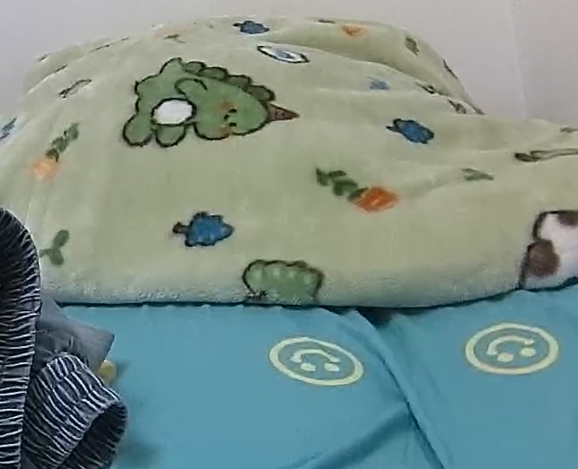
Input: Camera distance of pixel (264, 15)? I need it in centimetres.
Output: Its depth is about 120.2cm.
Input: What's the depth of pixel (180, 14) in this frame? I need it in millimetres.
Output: 1188mm from the camera.
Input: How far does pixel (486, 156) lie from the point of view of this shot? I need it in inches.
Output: About 28.2in from the camera.
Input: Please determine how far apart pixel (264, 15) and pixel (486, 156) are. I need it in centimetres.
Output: Looks like 63.3cm.
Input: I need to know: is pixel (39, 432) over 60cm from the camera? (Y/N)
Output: N
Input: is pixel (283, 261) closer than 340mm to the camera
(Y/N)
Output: N
